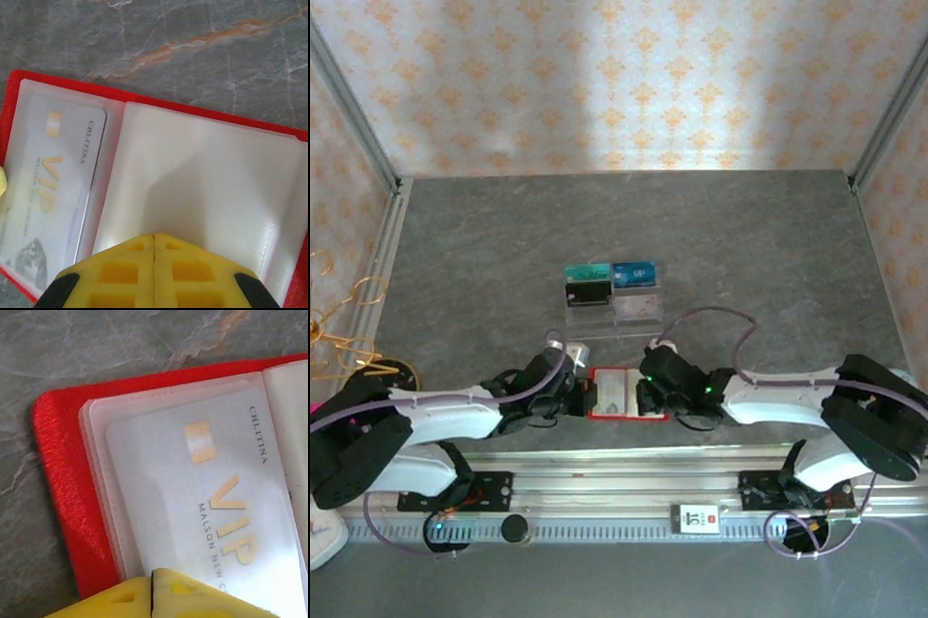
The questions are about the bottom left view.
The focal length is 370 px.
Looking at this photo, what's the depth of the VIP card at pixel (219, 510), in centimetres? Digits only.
10.6
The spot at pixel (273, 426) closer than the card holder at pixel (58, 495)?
no
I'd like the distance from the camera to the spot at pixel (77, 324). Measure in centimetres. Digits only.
9.6
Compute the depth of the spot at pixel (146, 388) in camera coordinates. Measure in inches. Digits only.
3.9
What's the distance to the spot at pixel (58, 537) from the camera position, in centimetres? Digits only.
9.1
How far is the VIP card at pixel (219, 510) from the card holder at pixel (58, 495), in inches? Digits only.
1.8
